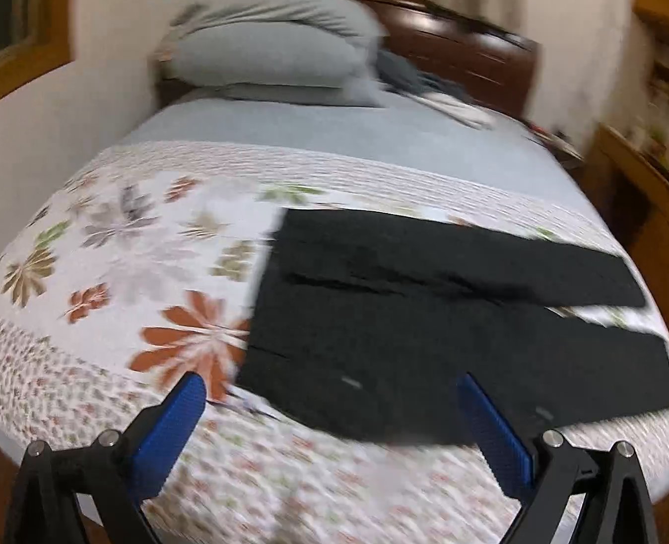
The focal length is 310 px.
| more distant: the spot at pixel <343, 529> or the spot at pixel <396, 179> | The spot at pixel <396, 179>. |
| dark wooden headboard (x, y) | <474, 59> |
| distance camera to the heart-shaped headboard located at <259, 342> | Can't see any heart-shaped headboard. |
